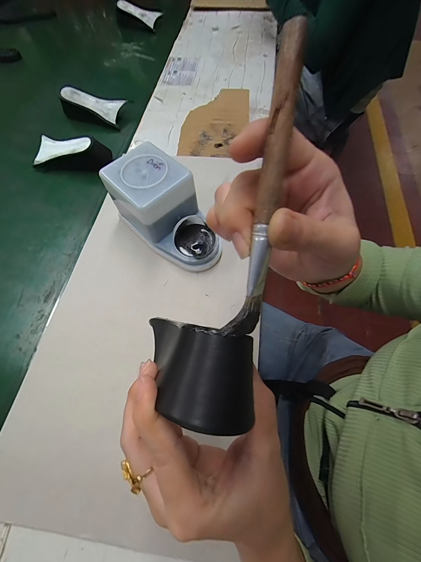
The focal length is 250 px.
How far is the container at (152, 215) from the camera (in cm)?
38.0
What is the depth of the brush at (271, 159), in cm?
11.8
